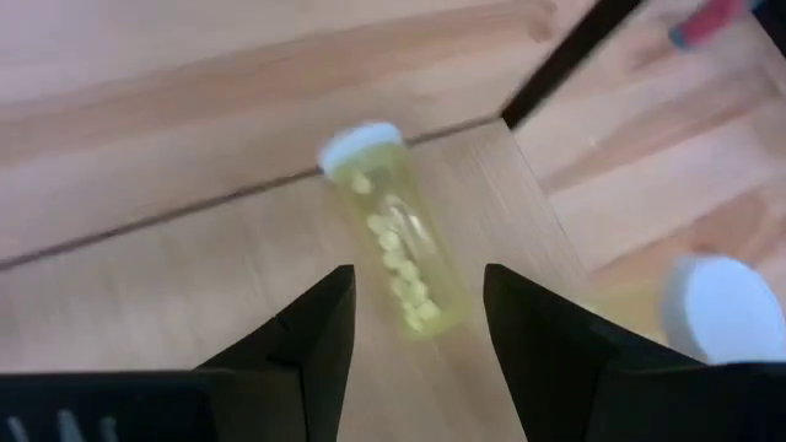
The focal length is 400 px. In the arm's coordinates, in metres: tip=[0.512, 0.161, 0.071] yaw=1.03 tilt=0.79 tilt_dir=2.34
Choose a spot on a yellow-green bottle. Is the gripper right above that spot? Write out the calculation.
Yellow-green bottle: pixel (391, 227)
Going straight down, the gripper lands at: (407, 298)
Offset right in the image ~ -0.008 m
Offset up in the image ~ 0.020 m
Image right, in the arm's axes = (cos(yaw), sin(yaw)) = (cos(1.03), sin(1.03)) = (0.515, 0.857)
Image up, in the arm's axes = (-sin(yaw), cos(yaw)) = (-0.857, 0.515)
Move = offset right * image right + offset up * image up = -0.008 * (0.515, 0.857) + 0.020 * (-0.857, 0.515) = (-0.021, 0.003) m
Goal = tip + move = (0.512, 0.161) + (-0.021, 0.003) = (0.491, 0.164) m
Length of the move = sqrt((-0.021)**2 + 0.003**2) = 0.021 m
Lined up (within 0.02 m)? 0.021 >= 0.02, so no
